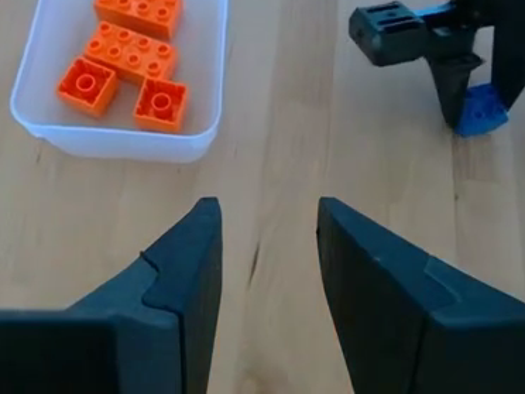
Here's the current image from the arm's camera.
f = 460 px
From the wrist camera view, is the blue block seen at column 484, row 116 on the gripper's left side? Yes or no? no
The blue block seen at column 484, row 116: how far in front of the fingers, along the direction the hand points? 22.6 cm more.
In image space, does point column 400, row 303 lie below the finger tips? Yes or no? Yes.
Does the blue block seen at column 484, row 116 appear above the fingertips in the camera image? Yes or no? Yes.
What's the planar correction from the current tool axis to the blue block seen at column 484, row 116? You'd move 18.1 cm right and 3.9 cm down.
